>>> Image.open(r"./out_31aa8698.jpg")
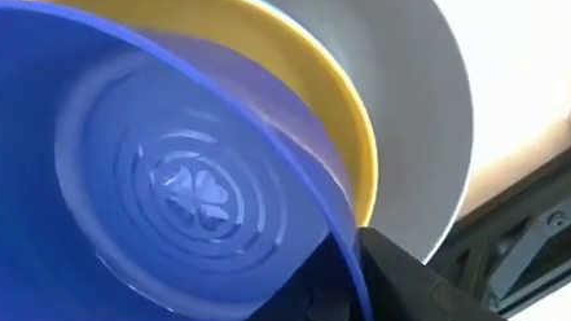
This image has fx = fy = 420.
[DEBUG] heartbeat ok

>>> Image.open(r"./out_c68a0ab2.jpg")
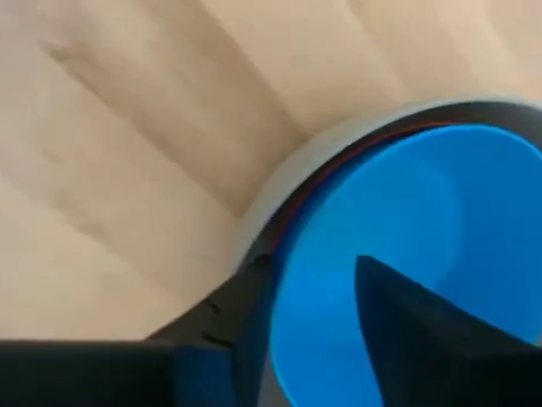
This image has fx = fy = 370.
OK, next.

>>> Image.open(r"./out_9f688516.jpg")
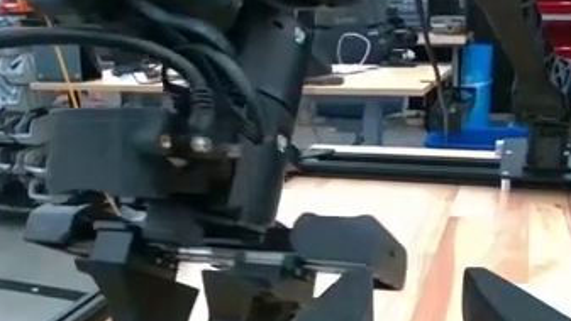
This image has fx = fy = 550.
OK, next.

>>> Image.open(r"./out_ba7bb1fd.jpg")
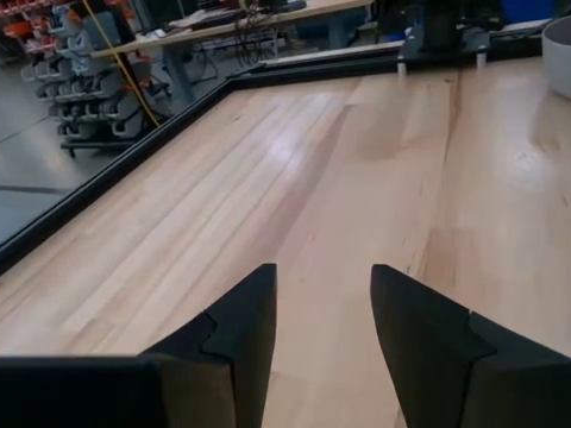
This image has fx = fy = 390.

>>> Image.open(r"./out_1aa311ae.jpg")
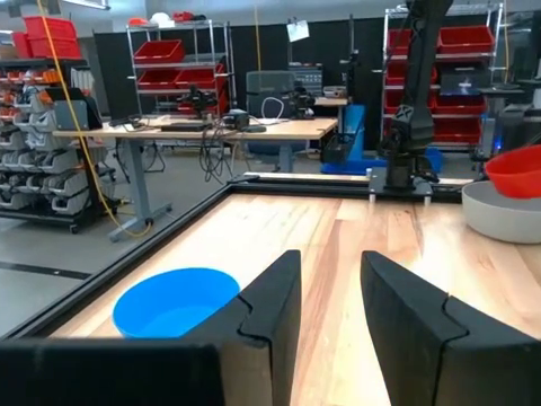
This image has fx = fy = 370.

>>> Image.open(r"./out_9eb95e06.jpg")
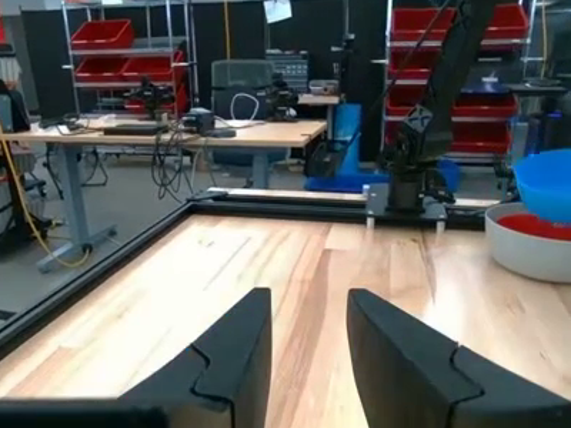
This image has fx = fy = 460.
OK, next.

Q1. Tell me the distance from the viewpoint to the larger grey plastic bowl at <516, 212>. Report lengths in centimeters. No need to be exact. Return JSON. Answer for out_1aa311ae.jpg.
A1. {"result_cm": 51}

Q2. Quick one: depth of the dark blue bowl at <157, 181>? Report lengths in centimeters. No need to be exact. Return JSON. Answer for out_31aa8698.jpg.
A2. {"result_cm": 13}

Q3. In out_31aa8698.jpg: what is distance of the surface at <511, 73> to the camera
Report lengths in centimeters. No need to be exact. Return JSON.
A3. {"result_cm": 19}

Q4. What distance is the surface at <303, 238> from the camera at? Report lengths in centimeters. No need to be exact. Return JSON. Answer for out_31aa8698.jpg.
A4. {"result_cm": 13}

